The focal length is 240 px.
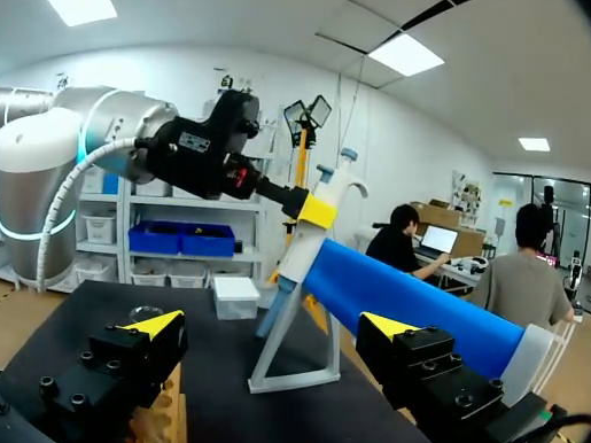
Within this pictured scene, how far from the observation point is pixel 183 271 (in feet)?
6.263

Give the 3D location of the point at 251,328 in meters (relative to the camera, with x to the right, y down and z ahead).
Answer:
(-0.099, 0.250, 0.521)

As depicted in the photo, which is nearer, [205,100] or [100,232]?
[100,232]

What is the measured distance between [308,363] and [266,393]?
120 mm

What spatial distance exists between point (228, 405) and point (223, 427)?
0.152 feet

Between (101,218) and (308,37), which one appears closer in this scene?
(101,218)

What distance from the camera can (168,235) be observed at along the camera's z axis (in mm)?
1608

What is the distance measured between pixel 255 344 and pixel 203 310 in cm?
18.9

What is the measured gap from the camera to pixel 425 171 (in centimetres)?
323.4

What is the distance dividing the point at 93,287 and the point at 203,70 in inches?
91.84

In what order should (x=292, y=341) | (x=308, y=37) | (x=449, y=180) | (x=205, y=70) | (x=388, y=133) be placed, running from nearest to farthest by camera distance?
(x=292, y=341) < (x=308, y=37) < (x=205, y=70) < (x=388, y=133) < (x=449, y=180)

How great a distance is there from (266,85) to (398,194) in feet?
7.060

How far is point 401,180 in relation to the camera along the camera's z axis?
10.068ft

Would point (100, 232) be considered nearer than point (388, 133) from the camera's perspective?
Yes

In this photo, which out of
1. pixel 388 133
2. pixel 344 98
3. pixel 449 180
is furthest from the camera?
pixel 449 180

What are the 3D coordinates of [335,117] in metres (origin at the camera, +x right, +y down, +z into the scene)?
(0.477, -1.192, 2.589)

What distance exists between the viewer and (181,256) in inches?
66.29

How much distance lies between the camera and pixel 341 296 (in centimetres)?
23.2

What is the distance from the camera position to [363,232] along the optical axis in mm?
2422

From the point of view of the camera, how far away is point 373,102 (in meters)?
2.765

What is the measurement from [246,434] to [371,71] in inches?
121.94

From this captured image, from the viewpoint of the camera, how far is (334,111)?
257.4 cm

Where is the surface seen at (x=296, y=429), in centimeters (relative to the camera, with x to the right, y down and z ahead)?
(1.0, 29.5, 25.1)
